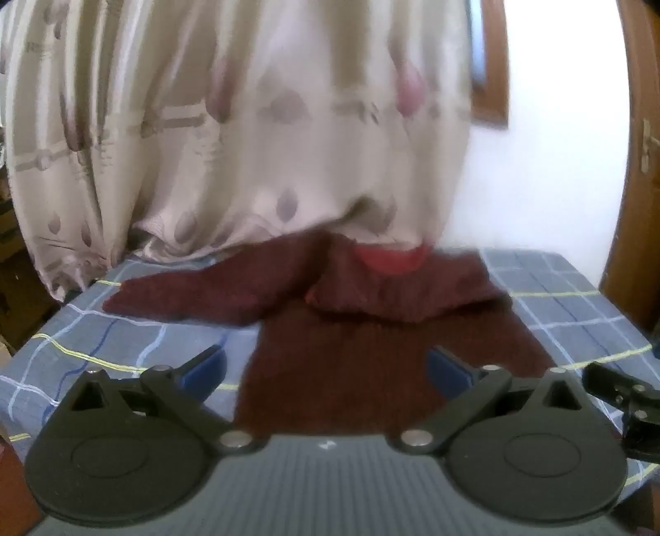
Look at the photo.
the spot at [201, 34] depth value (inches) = 20.0
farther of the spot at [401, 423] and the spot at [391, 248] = spot at [391, 248]
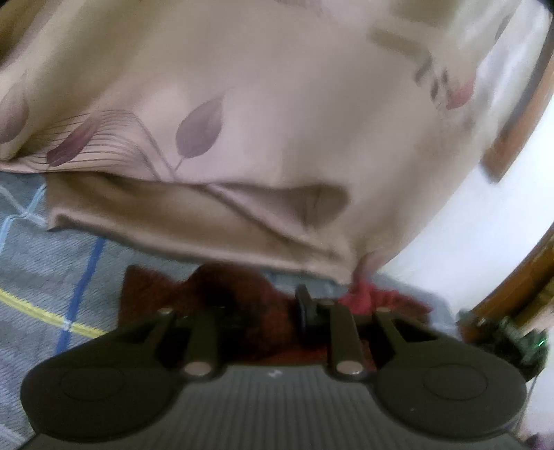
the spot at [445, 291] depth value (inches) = 23.1
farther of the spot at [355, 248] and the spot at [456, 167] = spot at [355, 248]
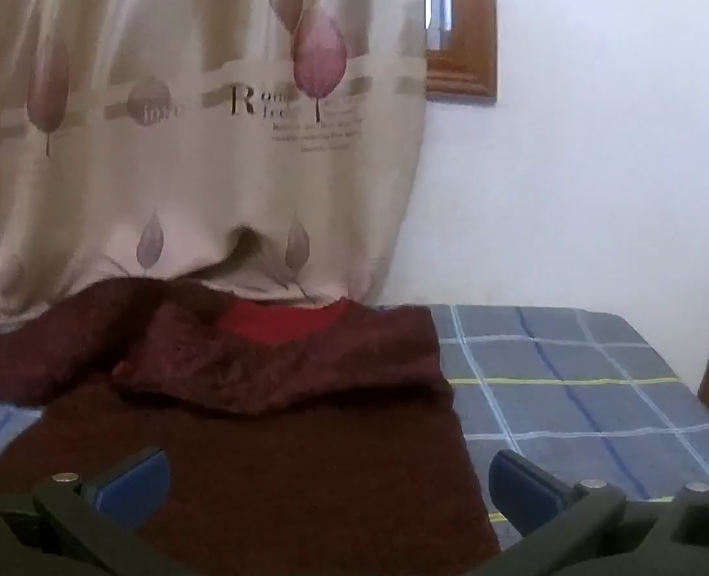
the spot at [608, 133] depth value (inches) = 24.5
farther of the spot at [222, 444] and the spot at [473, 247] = spot at [473, 247]
